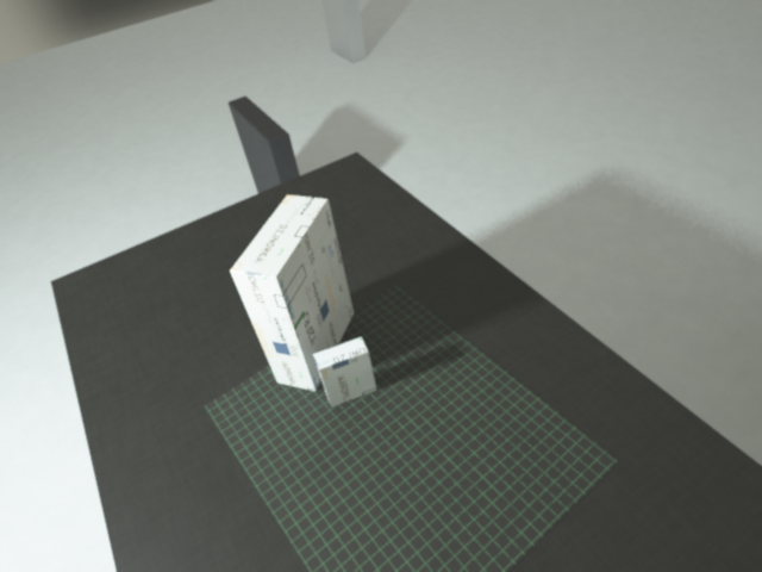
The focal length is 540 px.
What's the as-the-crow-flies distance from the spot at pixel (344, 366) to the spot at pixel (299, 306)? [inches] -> 4
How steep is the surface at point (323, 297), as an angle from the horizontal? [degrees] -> 90
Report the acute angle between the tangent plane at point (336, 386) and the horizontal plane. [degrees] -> 90
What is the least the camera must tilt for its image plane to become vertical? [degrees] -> 44
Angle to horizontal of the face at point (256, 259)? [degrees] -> 0
